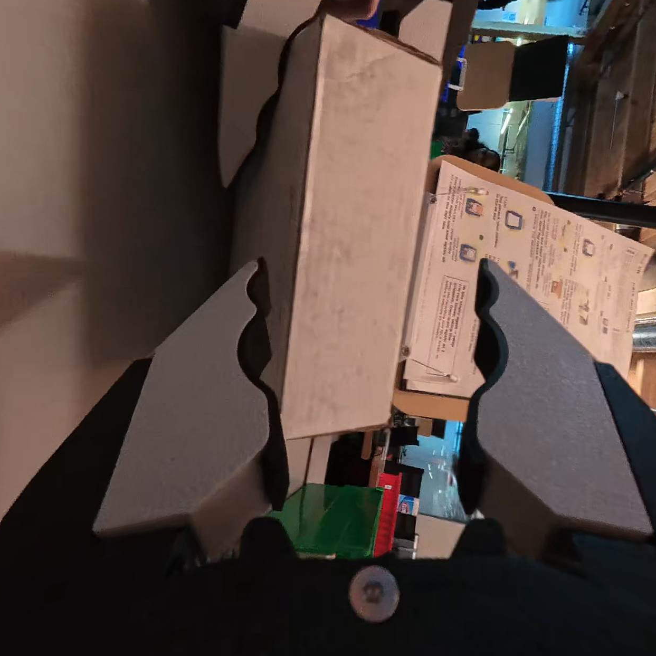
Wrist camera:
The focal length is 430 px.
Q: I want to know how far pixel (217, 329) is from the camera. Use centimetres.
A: around 10.1 cm
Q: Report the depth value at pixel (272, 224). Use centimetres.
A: around 17.4 cm
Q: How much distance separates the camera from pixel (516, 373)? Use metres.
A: around 0.083 m
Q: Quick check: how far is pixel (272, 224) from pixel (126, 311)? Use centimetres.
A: around 6.5 cm
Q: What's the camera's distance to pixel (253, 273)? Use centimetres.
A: around 12.0 cm
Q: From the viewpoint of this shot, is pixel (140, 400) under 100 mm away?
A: yes
